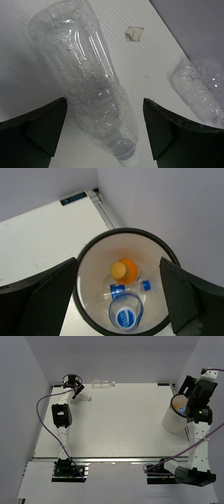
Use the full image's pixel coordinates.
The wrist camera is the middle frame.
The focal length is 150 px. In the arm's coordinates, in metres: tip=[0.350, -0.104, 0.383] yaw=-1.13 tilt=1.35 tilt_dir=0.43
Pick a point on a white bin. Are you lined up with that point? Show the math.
White bin: at (125, 230)
Where the gripper would land if lowered vertically: (117, 302)
Offset right in the picture: about 0.012 m
Offset up in the picture: about 0.112 m
Picture right, in the arm's axes = (cos(yaw), sin(yaw)) = (cos(-1.13), sin(-1.13)) = (0.427, -0.904)
Picture up, in the arm's axes = (-sin(yaw), cos(yaw)) = (0.904, 0.427)
Move = offset right * picture right + offset up * picture up = 0.012 * (0.427, -0.904) + 0.112 * (0.904, 0.427) = (0.106, 0.037) m
Target = tip + move = (0.350, -0.104) + (0.106, 0.037) = (0.456, -0.067) m
Length of the move = sqrt(0.106^2 + 0.037^2) = 0.112 m
Lined up (within 0.02 m)? 0.112 >= 0.02, so no
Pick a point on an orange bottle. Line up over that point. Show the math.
Orange bottle: at (125, 271)
Where the gripper would land if lowered vertically: (117, 302)
Offset right in the picture: about 0.017 m
Offset up in the picture: about 0.056 m
Picture right, in the arm's axes = (cos(yaw), sin(yaw)) = (cos(-1.13), sin(-1.13)) = (0.427, -0.904)
Picture up, in the arm's axes = (-sin(yaw), cos(yaw)) = (0.904, 0.427)
Move = offset right * picture right + offset up * picture up = 0.017 * (0.427, -0.904) + 0.056 * (0.904, 0.427) = (0.058, 0.009) m
Target = tip + move = (0.350, -0.104) + (0.058, 0.009) = (0.408, -0.095) m
Length of the move = sqrt(0.058^2 + 0.009^2) = 0.059 m
Lined up before the move (within 0.02 m)? 0.059 >= 0.02, so no
